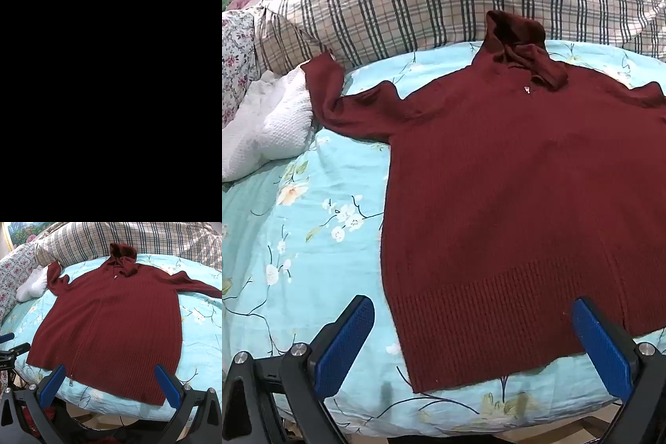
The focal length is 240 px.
The bed at (x=280, y=246) — depth? (in cm) Tell me briefly.
That's 31.8 cm.
Depth estimate for the surface at (x=558, y=37), please. (in cm) Tell me briefly.
The camera is 47.5 cm from the surface at (x=558, y=37).
What's the range from the camera to the surface at (x=279, y=160)? (in cm) Tell me briefly.
I'd estimate 44.2 cm.
Kindly provide the distance between the surface at (x=558, y=37) and the bed at (x=280, y=246). (in cm) Tell me briefly.
About 79.2 cm.
Which of the surface at (x=643, y=287) and the surface at (x=435, y=213) is at the front, depth-wise? Tell me briefly.
Should be the surface at (x=643, y=287).
